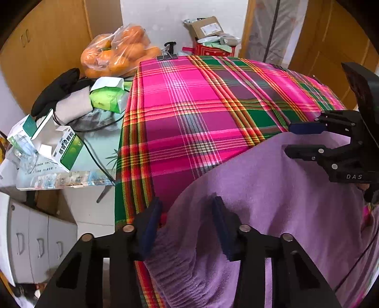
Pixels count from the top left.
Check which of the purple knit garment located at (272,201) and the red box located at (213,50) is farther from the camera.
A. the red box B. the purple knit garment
A
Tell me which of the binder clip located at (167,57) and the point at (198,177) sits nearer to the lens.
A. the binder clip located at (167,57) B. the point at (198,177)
B
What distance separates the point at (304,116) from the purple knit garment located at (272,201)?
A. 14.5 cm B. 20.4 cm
B
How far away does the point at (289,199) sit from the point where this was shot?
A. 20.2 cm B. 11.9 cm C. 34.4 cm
B
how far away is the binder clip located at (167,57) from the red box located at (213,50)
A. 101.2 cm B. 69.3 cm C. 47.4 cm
B
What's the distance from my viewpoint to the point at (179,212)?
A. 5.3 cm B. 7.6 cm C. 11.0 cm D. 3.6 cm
C
